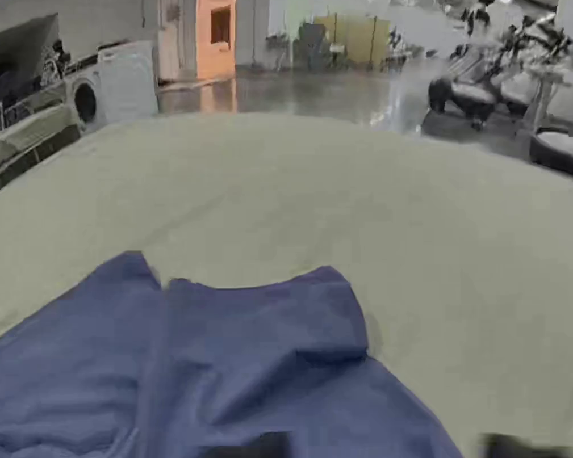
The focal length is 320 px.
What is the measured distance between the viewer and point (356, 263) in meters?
0.29

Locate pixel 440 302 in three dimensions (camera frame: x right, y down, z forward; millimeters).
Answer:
(127, 59, 240)

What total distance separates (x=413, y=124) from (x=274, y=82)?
129.95 inches

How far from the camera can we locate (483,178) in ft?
1.58

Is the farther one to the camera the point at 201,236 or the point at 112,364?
the point at 201,236

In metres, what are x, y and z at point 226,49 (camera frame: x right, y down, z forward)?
(-1.558, -3.976, 6.630)

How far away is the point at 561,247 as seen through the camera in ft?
0.98

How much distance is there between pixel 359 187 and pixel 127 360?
34.9 centimetres

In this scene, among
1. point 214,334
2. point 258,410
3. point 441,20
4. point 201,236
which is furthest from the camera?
point 441,20

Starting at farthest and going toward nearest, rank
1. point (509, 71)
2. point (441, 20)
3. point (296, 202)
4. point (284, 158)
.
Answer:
1. point (441, 20)
2. point (509, 71)
3. point (284, 158)
4. point (296, 202)

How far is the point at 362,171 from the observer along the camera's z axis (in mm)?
489

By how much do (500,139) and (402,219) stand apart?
9.336 ft

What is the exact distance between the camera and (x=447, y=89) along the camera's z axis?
9.402 ft

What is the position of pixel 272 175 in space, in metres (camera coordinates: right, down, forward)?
(-0.023, -0.080, 0.490)

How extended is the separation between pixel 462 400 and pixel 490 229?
249 mm

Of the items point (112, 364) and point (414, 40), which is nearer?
point (112, 364)

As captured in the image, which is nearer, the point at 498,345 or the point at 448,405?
the point at 448,405

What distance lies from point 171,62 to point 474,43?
635.0 cm

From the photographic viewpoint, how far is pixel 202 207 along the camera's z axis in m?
0.42

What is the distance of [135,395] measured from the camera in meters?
0.18

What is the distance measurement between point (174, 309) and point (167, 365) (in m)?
0.05

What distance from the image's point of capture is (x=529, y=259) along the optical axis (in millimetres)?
282

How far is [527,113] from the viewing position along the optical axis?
3299 millimetres
